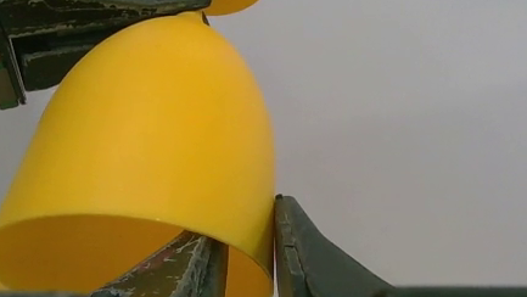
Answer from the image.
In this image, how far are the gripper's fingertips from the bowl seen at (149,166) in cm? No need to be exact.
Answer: Around 4 centimeters.
